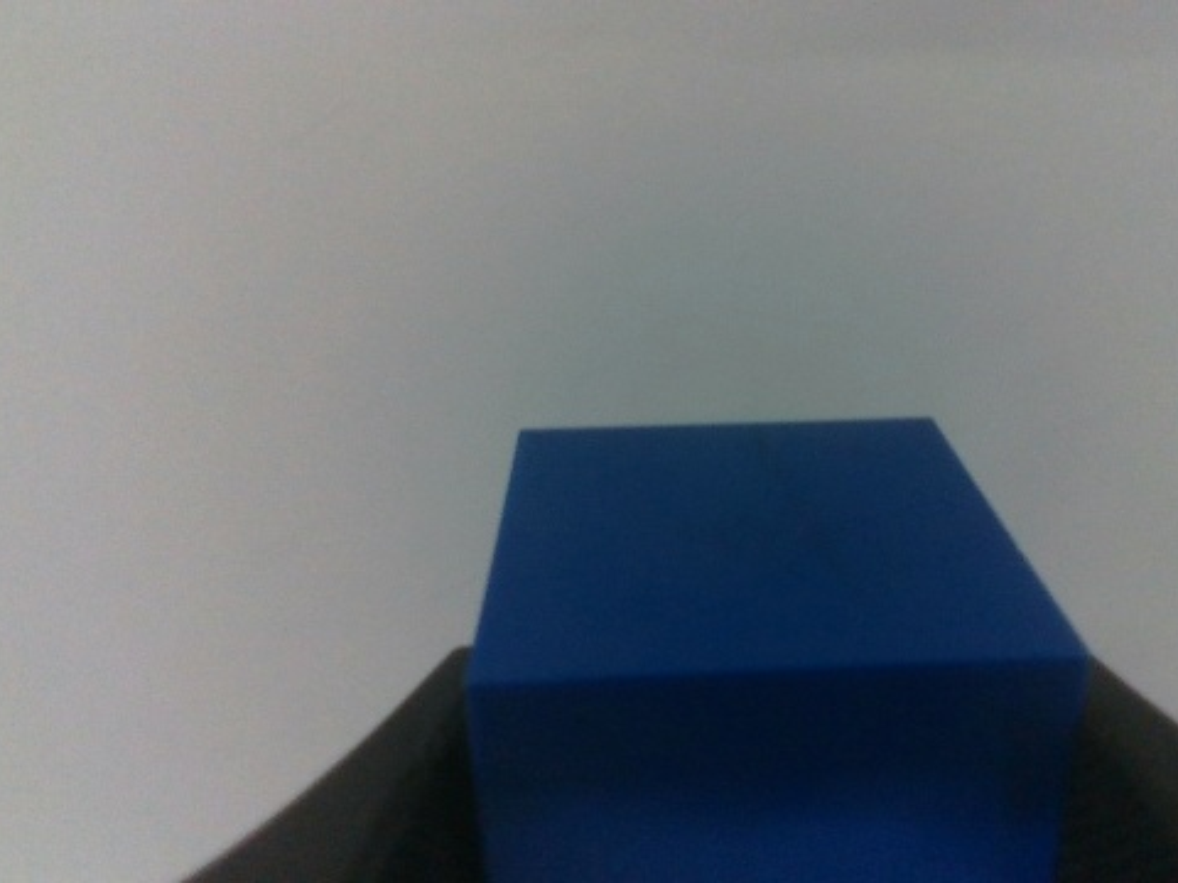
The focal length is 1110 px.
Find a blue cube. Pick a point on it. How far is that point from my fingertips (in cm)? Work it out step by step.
Where the fingertips would meet: pixel (755, 731), depth ≈ 11.9 cm
Blue cube: pixel (781, 665), depth ≈ 9.9 cm
Ahead = object depth - fingertip depth = 9.9 - 11.9 = -2.0 cm
Right of the fingertips ≈ 0.2 cm
Down from the fingertips ≈ -1.1 cm
Total distance = √(ahead² + right² + down²) = √((-2.0)² + 0.2² + (-1.1)²) = 2.3 cm
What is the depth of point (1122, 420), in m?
0.28
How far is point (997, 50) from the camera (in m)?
0.26
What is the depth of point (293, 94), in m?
0.23
